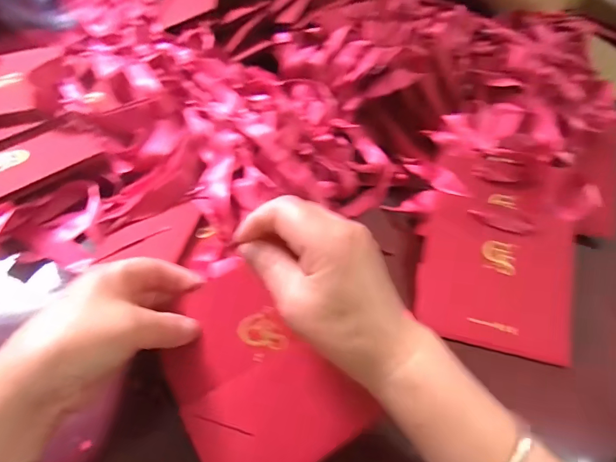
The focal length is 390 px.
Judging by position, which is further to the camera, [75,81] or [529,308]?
[75,81]

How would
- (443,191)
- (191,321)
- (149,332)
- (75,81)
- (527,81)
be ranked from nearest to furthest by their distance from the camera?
1. (149,332)
2. (191,321)
3. (443,191)
4. (75,81)
5. (527,81)

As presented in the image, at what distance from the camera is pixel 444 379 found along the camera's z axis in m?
0.207

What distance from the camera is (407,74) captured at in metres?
0.471

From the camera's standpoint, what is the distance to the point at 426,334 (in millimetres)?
224

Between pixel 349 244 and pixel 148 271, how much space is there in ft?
0.469

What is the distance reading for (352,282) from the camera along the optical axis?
204mm

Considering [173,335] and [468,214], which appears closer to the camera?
[173,335]

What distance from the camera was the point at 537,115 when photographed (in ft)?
1.439

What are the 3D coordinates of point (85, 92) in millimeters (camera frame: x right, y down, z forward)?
(-258, -160, 452)

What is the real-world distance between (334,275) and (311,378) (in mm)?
89

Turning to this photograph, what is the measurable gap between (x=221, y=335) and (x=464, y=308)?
0.223 m

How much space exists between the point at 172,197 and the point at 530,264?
35.3 cm

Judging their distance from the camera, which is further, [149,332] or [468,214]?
[468,214]

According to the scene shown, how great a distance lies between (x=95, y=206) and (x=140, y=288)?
0.147 metres

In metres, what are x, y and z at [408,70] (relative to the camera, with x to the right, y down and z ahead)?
(0.123, -0.196, 0.471)

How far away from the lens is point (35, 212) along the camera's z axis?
34.8cm

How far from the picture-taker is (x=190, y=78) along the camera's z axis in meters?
0.478

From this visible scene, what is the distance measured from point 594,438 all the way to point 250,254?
114.1 cm

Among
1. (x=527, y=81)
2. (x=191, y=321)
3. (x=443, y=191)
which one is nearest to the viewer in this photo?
(x=191, y=321)

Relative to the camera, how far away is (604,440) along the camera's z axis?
92.7 cm

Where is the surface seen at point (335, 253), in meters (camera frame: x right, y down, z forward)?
(0.014, 0.012, 0.204)

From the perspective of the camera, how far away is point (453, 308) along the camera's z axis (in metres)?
0.358
